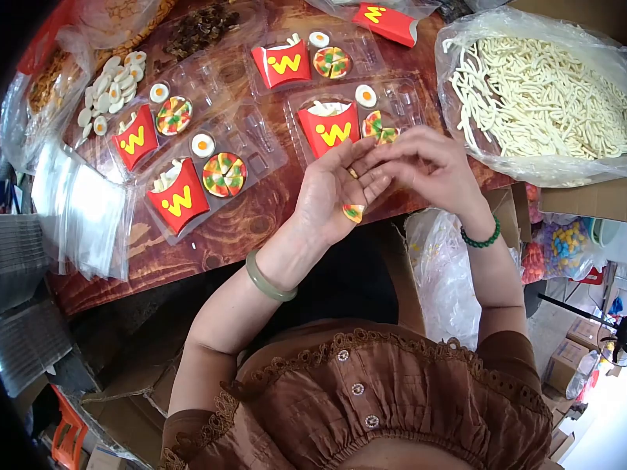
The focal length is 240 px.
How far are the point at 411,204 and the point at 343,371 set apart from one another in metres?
0.262

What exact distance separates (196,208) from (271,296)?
0.145m

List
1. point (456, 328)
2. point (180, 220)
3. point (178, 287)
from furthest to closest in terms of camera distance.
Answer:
point (178, 287) > point (456, 328) > point (180, 220)

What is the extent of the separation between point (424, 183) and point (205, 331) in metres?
0.302

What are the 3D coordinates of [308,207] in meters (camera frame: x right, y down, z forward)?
(-0.006, -0.027, 0.238)

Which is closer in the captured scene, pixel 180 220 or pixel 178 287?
pixel 180 220

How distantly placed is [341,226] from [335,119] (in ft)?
0.460

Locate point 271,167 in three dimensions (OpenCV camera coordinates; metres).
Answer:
(-0.057, -0.089, 0.307)

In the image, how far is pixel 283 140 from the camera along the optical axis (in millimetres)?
306

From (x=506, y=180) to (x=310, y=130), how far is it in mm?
409

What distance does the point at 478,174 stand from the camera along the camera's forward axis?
0.357 metres

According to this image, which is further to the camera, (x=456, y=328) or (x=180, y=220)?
(x=456, y=328)

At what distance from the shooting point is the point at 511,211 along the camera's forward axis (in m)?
0.603

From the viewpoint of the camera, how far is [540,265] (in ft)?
3.037

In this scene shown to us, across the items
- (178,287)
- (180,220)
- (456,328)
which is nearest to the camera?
(180,220)

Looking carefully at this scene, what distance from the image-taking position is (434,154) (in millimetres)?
211

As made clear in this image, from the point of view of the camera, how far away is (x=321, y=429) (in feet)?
0.475

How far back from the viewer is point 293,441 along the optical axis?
132mm

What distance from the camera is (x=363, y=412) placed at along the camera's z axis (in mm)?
153

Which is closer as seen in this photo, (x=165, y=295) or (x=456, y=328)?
(x=456, y=328)

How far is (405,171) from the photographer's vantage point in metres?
0.226

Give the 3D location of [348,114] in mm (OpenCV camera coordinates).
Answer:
(42, -156, 282)

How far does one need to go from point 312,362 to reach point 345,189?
0.628ft
